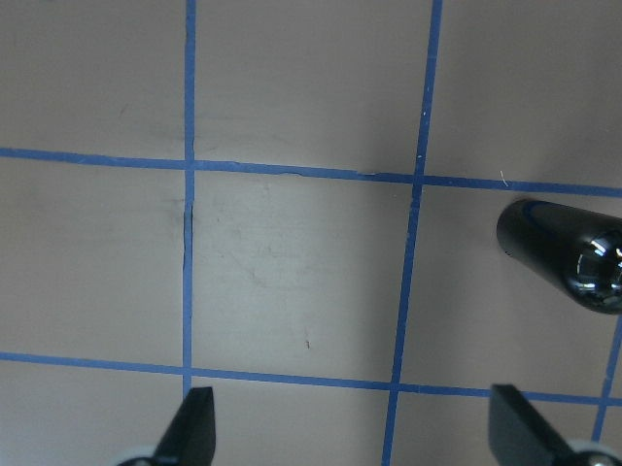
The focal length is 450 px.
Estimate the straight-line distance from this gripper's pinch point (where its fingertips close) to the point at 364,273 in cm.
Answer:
33.5

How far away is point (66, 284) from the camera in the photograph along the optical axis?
505 millimetres

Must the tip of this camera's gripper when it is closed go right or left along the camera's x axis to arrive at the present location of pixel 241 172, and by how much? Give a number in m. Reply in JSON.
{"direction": "left", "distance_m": 0.090}

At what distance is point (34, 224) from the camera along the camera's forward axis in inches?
19.37

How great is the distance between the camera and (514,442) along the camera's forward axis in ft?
0.41

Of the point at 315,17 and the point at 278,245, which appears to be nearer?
the point at 315,17

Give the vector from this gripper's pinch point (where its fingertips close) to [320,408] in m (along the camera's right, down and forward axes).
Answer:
(-0.006, 0.148, 0.366)

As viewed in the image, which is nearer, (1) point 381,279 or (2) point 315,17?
(2) point 315,17

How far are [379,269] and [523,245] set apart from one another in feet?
0.48

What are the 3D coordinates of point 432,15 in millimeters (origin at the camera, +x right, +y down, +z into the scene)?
(115, -212, 438)

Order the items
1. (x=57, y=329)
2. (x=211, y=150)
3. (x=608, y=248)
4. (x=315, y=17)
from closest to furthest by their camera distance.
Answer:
1. (x=608, y=248)
2. (x=315, y=17)
3. (x=211, y=150)
4. (x=57, y=329)

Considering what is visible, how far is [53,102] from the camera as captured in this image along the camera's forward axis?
465 mm

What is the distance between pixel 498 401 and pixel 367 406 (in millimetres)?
415

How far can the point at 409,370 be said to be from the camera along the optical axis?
513 mm

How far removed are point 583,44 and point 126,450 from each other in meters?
0.68

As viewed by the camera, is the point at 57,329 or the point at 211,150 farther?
the point at 57,329

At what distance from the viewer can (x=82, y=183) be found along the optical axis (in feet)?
1.58

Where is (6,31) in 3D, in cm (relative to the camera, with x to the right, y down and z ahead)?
(-31.3, -20.4, 45.2)

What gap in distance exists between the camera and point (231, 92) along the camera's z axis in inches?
18.03

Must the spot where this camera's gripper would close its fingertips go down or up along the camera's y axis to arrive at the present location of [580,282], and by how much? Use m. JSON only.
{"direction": "up", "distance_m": 0.022}

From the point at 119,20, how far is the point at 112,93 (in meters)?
0.07

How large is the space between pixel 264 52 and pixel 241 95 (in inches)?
1.89

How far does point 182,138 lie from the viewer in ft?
1.54

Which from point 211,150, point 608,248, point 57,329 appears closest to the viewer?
point 608,248

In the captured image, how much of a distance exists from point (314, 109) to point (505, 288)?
0.928 feet

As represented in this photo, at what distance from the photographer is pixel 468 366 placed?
1.674ft

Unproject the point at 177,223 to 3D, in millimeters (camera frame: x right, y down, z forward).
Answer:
(-149, -9, 487)
